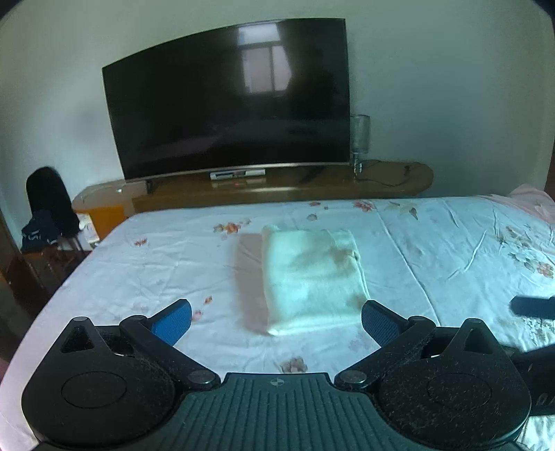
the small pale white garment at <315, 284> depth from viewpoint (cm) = 45.2
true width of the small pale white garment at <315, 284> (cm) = 18.3
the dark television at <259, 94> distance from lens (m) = 0.993
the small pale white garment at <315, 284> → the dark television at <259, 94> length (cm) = 89.8
